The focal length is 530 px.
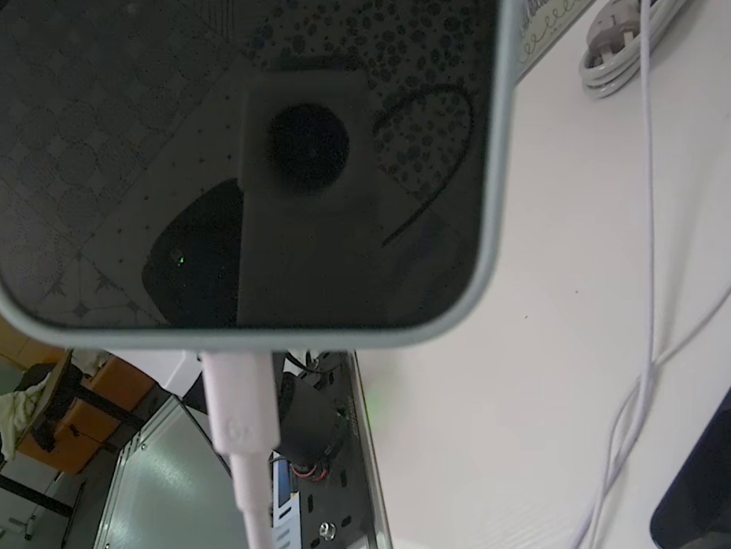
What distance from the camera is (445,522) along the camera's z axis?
1.158 ft

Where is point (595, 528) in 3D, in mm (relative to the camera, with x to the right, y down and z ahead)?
(112, 120, 286)

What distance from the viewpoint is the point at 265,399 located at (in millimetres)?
80

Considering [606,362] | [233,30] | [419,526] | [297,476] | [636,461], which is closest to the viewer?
[233,30]

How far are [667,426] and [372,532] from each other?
0.20 metres

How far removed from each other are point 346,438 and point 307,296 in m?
0.41

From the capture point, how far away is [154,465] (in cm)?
78.8

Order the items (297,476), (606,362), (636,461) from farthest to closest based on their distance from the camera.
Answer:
(297,476) > (606,362) > (636,461)

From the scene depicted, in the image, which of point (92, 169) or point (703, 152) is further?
point (703, 152)

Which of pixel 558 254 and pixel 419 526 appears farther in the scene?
pixel 558 254

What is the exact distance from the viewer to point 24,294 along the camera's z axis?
0.07 m

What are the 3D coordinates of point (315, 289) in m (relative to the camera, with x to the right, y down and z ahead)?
(-0.007, 0.002, 0.073)

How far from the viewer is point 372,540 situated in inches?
15.23

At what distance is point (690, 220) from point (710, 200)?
1.4cm

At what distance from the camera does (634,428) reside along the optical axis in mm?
302

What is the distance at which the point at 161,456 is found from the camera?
31.00 inches

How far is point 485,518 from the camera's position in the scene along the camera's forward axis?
0.34m

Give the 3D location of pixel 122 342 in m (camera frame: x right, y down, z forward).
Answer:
(-0.036, 0.009, 0.072)

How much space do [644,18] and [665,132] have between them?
85mm

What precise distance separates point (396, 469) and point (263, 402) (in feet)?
1.17

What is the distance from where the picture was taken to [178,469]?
71.3 centimetres
